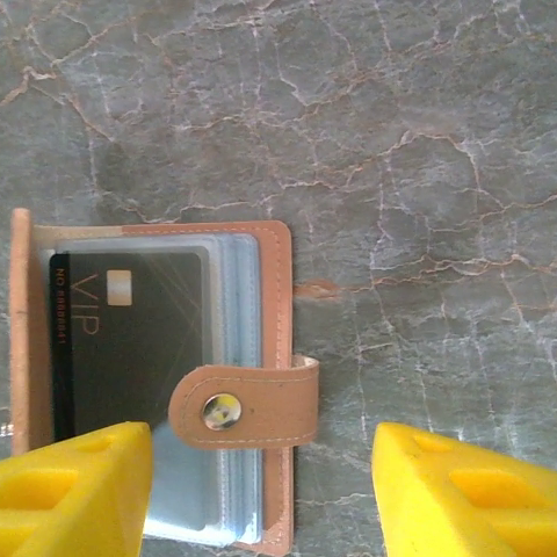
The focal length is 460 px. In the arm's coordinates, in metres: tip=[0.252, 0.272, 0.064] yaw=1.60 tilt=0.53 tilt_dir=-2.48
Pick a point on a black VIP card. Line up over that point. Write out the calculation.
Black VIP card: pixel (123, 349)
Going straight down, the gripper lands at: (300, 400)
Offset right in the image ≈ -0.057 m
Offset up in the image ≈ 0.010 m
Image right, in the arm's axes = (cos(yaw), sin(yaw)) = (cos(1.60), sin(1.60)) = (-0.029, 1.000)
Image up, in the arm's axes = (-sin(yaw), cos(yaw)) = (-1.000, -0.029)
Move = offset right * image right + offset up * image up = -0.057 * (-0.029, 1.000) + 0.010 * (-1.000, -0.029) = (-0.008, -0.057) m
New position = tip + move = (0.252, 0.272) + (-0.008, -0.057) = (0.244, 0.215) m
Length of the move = sqrt((-0.008)^2 + (-0.057)^2) = 0.058 m
Already lined up (within 0.02 m)? 0.058 >= 0.02, so no
